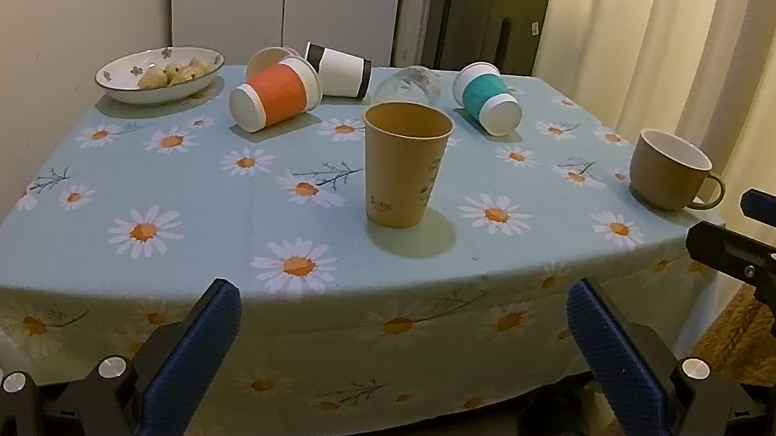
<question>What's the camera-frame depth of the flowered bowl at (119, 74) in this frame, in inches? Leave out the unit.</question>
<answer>20.4</answer>
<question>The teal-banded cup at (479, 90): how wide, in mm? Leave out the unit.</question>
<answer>62</answer>
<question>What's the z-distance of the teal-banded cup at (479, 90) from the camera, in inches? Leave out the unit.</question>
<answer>20.9</answer>
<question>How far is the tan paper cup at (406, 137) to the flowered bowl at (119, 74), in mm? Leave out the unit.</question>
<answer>523</answer>
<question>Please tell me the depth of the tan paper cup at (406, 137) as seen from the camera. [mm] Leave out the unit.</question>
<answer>287</answer>
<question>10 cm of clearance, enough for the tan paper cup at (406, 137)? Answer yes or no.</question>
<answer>yes</answer>
